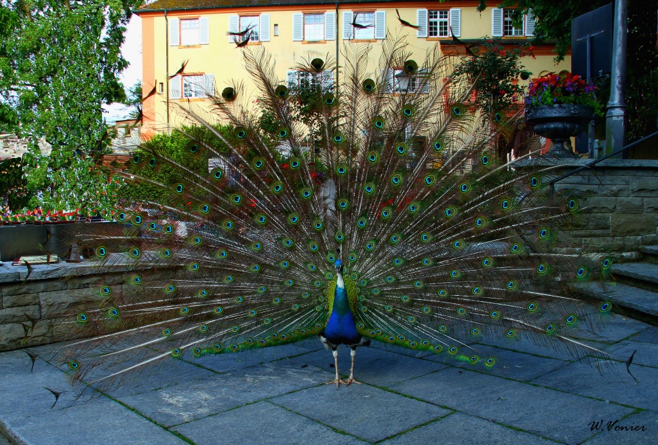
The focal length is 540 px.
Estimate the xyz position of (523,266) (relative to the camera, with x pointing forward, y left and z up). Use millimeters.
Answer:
(3889, -1395, -314)

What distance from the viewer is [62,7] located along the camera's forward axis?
1783 cm

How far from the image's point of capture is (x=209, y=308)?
155 inches

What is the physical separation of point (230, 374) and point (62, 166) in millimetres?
15044

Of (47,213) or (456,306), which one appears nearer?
(456,306)

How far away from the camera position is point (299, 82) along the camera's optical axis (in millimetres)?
4234

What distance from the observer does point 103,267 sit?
4227 mm

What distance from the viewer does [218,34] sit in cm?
2783

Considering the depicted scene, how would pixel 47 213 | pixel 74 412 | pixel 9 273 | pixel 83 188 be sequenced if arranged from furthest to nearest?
pixel 83 188 > pixel 47 213 > pixel 9 273 > pixel 74 412

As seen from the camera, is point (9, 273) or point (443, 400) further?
point (9, 273)

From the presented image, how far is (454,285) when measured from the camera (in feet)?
12.8

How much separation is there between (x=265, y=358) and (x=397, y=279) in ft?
5.27

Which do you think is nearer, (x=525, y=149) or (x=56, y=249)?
(x=525, y=149)

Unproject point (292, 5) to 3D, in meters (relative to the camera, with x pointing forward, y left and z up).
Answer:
(27.52, 1.88, 11.01)

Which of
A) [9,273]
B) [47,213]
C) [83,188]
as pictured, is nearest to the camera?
[9,273]

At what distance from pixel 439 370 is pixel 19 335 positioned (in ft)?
12.8

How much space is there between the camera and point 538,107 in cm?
685

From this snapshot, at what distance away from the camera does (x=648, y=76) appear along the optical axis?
11.7 m

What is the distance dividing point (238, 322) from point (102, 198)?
5199mm

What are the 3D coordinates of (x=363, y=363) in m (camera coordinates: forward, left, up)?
(4.69, -0.30, -1.22)

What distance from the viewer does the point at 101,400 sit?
384 centimetres

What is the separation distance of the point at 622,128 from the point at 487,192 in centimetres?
425

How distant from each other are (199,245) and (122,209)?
26.5 inches
